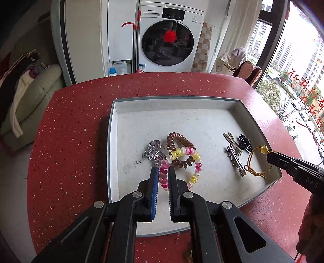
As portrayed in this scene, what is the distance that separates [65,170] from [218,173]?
24.9 cm

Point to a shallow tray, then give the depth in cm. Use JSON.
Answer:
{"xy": [113, 125], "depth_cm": 18.7}

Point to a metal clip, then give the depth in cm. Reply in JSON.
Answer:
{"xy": [154, 151], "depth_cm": 18.2}

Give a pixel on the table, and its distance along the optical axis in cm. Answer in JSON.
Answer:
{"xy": [67, 129], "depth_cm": 19.7}

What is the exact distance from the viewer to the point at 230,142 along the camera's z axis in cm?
21.6

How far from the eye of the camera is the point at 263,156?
0.651 feet

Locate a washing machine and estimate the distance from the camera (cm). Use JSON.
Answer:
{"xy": [170, 38], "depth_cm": 86.0}

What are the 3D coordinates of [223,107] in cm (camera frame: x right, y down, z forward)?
(14.5, -7.5, 26.9)

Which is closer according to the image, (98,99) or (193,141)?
(193,141)

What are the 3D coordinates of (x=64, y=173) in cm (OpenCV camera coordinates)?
(-16.1, 5.8, 15.0)

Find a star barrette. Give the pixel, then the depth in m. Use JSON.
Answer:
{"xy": [236, 163], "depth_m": 0.187}

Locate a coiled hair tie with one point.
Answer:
(178, 142)

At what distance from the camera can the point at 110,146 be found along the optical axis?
15.5cm

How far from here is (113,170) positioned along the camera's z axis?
0.15 meters

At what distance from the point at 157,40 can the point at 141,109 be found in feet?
3.37

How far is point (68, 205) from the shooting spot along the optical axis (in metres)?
0.12

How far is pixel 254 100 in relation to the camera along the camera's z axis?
34.8 centimetres

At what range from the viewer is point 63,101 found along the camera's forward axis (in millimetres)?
241

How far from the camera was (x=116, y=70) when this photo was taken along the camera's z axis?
39.07 inches

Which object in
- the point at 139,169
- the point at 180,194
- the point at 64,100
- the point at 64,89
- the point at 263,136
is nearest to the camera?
the point at 180,194

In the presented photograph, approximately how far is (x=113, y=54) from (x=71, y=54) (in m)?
0.45

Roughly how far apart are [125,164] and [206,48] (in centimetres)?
141.7

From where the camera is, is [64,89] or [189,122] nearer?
[189,122]
